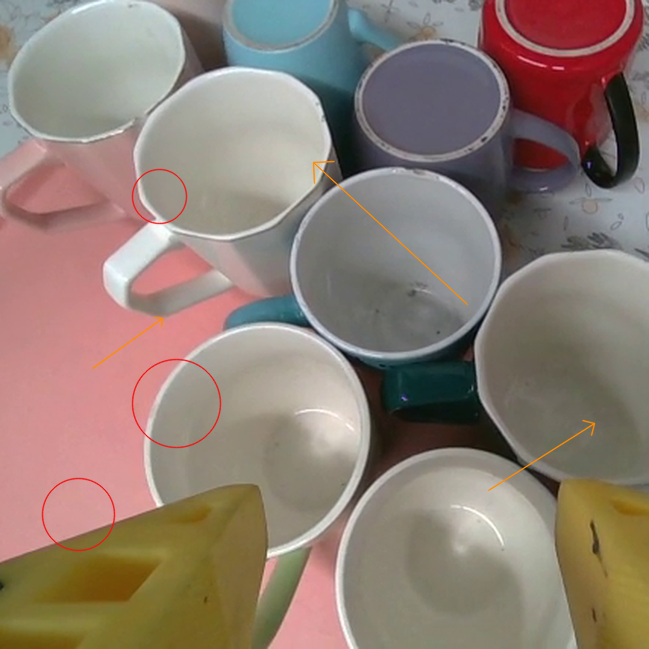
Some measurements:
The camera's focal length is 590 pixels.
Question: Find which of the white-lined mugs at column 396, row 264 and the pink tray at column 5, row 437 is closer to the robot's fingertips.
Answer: That's the white-lined mugs.

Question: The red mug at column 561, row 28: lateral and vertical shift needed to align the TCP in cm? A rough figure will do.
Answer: Move the gripper 8cm to the right and 6cm up.

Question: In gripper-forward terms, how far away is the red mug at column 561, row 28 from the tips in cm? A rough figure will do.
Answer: Estimated 25cm.

